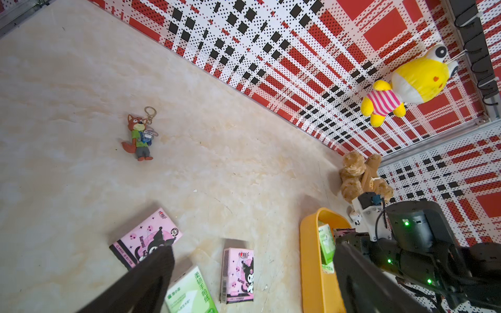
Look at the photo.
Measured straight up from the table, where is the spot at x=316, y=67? 0.18m
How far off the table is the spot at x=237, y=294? 0.02m
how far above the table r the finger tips 0.24m
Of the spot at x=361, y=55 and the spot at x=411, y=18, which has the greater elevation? the spot at x=411, y=18
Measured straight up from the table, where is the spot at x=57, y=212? 0.00m
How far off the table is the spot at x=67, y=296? 0.00m
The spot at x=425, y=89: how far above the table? 0.34m
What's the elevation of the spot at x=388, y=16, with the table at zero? 0.36m
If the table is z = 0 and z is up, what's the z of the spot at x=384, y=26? 0.34m
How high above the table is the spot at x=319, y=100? 0.11m
